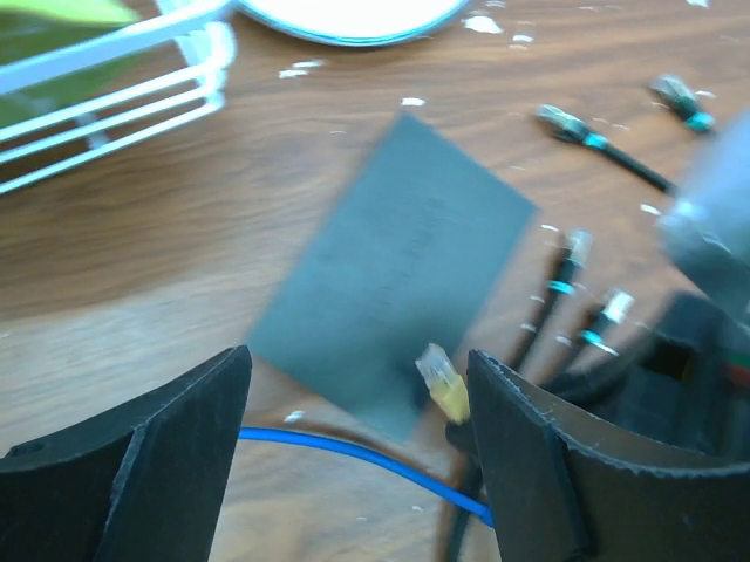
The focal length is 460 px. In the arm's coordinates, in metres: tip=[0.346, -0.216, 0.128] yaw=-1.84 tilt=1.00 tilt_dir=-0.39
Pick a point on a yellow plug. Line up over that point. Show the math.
Yellow plug: at (447, 386)
Where the gripper would land: (332, 357)
Error right in the picture ≈ 0.042 m
Error up in the picture ≈ -0.011 m
Picture right, in the arm's axes = (cos(yaw), sin(yaw)) = (cos(-1.84), sin(-1.84)) = (-0.266, -0.964)
Picture up, in the arm's axes = (-sin(yaw), cos(yaw)) = (0.964, -0.266)
Move = error right × picture right + error up × picture up = 0.042 × (-0.266, -0.964) + (-0.011) × (0.964, -0.266) = (-0.022, -0.038) m
Goal = tip + move = (0.346, -0.216) + (-0.022, -0.038) = (0.324, -0.254) m
Length of the move = √((-0.022)² + (-0.038)²) = 0.044 m
Lined up already (within 0.02 m)? 0.044 ≥ 0.02, so no
